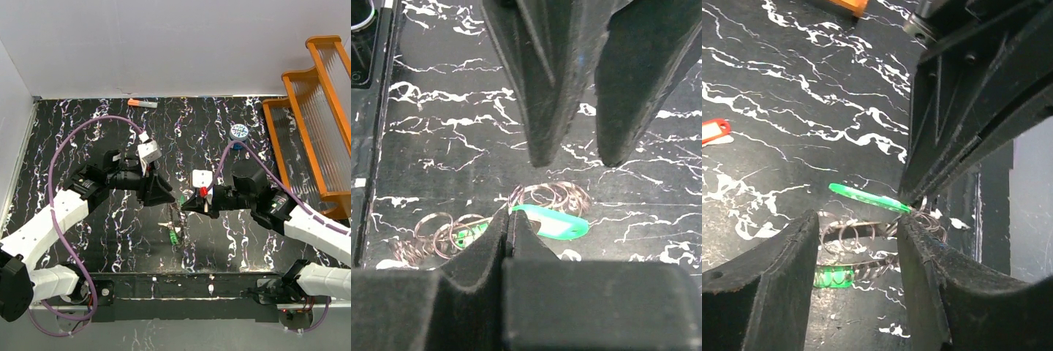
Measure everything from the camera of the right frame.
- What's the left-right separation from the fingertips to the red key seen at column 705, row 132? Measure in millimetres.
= 162 to the left
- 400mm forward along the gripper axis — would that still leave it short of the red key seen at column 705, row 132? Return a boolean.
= False
